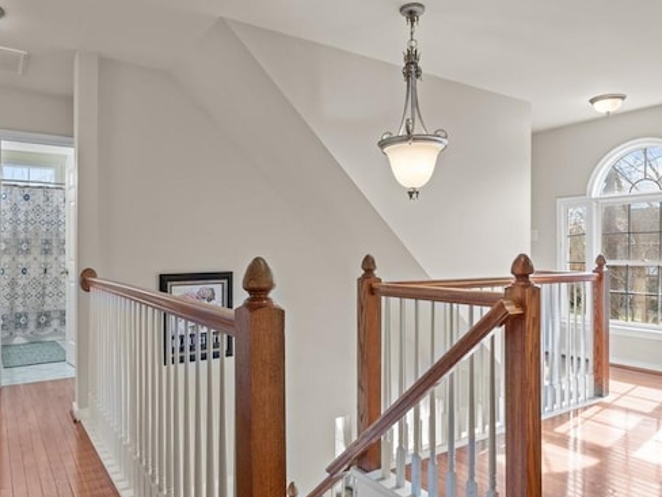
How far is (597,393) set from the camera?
3.94 metres

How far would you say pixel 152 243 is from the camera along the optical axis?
12.8ft

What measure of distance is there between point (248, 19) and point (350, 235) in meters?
2.04

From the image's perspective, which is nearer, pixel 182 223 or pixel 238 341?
pixel 238 341

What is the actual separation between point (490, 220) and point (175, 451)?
11.5 ft

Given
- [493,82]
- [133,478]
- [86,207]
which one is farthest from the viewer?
[493,82]

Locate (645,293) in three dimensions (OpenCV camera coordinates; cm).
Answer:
(329, 47, 506)

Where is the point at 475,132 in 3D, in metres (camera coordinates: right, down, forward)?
(1.29, -1.04, 4.30)

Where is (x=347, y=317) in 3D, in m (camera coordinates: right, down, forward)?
(0.17, 0.70, 4.96)

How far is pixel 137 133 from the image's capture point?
381 cm

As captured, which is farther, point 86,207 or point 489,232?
point 489,232

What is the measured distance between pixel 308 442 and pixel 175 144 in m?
3.01

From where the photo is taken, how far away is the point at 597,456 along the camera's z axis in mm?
2861

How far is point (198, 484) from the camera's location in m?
1.52

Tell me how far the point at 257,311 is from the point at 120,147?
3.13 meters

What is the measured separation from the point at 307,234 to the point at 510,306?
10.2ft

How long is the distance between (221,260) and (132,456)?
7.16 feet

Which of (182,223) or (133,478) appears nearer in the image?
(133,478)

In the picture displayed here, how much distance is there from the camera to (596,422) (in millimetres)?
3393

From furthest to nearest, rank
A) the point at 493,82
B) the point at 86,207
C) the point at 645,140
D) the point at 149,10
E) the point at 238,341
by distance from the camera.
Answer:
the point at 645,140
the point at 493,82
the point at 86,207
the point at 149,10
the point at 238,341

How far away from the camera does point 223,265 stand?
4.23m

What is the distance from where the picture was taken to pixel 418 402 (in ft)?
6.41

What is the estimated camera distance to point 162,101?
3.91m
